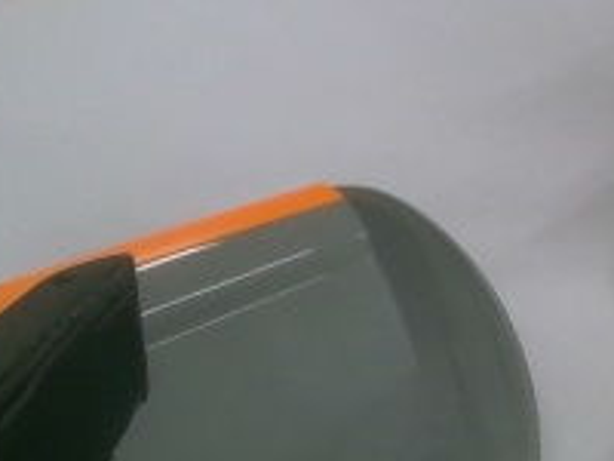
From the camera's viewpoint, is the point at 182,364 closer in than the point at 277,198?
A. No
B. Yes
B.
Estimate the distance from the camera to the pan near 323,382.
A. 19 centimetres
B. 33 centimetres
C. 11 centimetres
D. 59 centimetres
A.
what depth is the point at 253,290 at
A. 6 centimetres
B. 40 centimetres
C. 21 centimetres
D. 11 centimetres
C.
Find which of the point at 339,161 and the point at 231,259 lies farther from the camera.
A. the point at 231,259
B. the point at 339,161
B.
